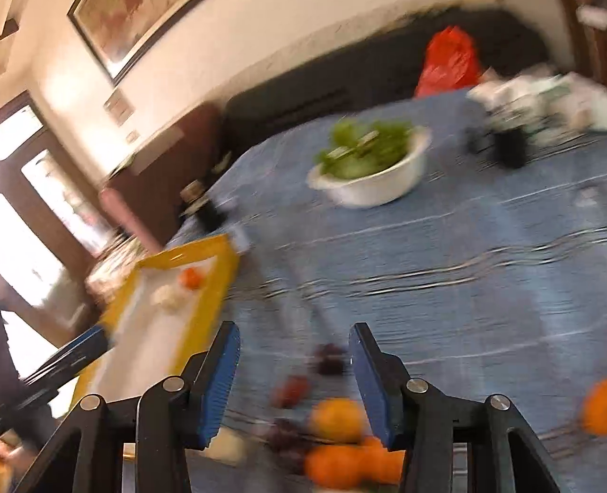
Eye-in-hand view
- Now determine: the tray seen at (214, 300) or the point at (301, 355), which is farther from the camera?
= tray seen at (214, 300)
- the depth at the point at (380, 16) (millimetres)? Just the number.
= 1138
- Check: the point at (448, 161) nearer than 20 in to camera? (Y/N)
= Y
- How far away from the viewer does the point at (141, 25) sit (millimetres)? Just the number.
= 1361
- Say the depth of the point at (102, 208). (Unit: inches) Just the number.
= 107.7
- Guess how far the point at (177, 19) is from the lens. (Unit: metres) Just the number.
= 1.327
